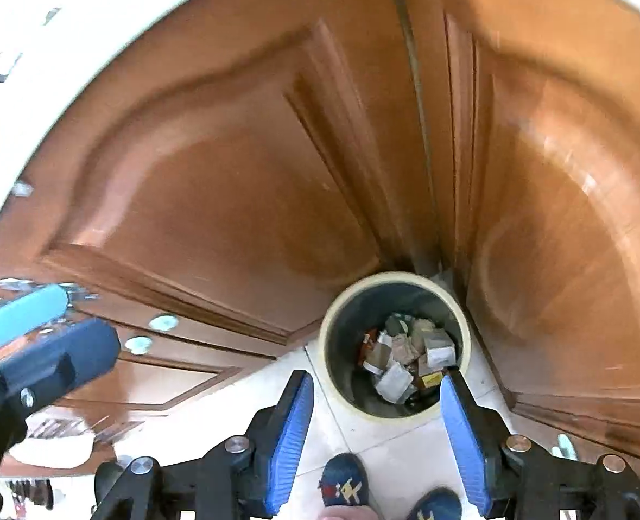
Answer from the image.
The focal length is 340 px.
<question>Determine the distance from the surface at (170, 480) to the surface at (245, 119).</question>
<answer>25.6cm</answer>
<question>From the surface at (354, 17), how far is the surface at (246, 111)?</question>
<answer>11.2cm</answer>
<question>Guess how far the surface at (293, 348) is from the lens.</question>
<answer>77.7cm</answer>
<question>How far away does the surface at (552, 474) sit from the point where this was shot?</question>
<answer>5.2cm</answer>
